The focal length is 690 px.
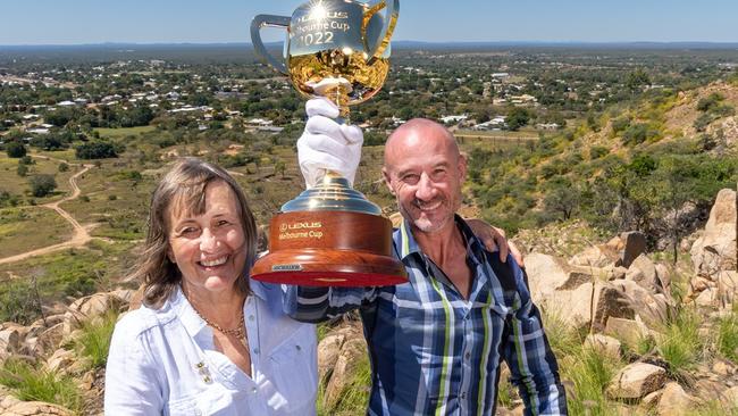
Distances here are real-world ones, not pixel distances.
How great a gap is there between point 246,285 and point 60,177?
61346mm

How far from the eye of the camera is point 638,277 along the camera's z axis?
707 cm

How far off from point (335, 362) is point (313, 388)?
275 cm

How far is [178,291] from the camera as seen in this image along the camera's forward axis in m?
2.37

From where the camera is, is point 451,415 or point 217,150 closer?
point 451,415

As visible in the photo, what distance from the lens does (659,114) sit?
109 feet

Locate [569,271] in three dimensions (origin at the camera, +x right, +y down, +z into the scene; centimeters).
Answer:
(192, 60, 659)

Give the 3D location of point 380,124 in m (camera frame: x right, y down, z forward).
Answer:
(0.85, -5.94, 48.84)

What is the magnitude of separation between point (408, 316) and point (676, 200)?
15.7 meters

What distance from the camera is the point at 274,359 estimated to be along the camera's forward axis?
7.63ft

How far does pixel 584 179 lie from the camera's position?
1076 inches

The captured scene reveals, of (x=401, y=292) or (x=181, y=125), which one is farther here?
(x=181, y=125)

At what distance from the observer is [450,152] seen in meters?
2.45

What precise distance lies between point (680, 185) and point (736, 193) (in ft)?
28.1

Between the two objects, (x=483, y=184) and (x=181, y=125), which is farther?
(x=181, y=125)

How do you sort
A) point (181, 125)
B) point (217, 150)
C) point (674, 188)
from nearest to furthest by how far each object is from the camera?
point (674, 188)
point (217, 150)
point (181, 125)

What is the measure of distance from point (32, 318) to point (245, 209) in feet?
27.2

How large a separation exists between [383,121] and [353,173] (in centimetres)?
4946

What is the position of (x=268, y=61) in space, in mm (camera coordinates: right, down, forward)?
(-433, -629, 2961)

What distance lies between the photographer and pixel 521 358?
2.63m

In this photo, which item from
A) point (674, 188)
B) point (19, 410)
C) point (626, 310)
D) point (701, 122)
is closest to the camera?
point (19, 410)

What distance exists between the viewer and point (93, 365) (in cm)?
557

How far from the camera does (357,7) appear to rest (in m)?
2.76
